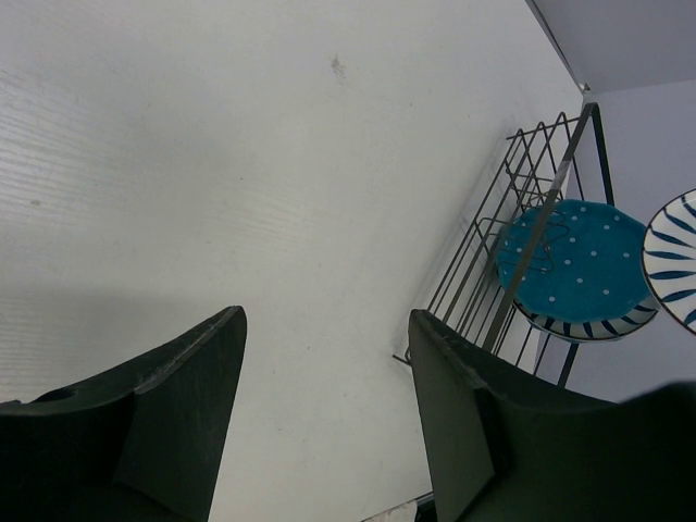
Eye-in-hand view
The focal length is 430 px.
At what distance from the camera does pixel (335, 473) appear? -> 426 millimeters
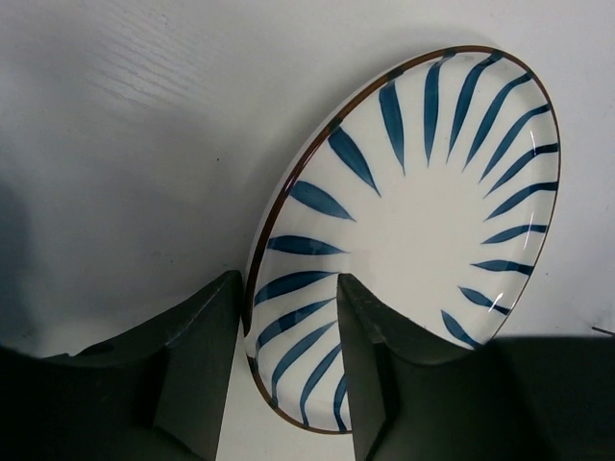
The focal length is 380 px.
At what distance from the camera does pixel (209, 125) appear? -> 119 millimeters
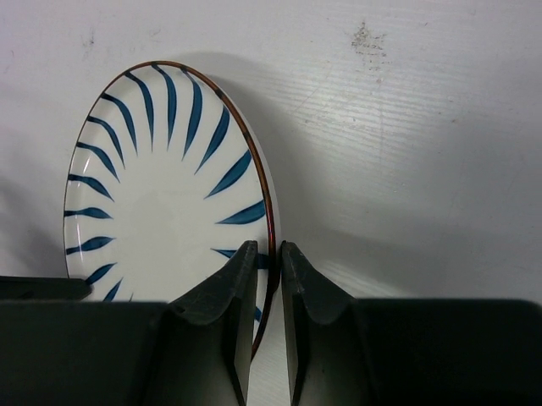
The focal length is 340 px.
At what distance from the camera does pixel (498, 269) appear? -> 152 millimeters
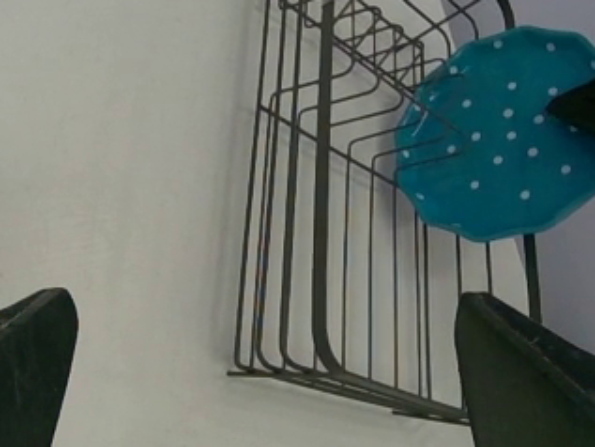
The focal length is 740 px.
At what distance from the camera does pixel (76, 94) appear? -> 449 millimeters
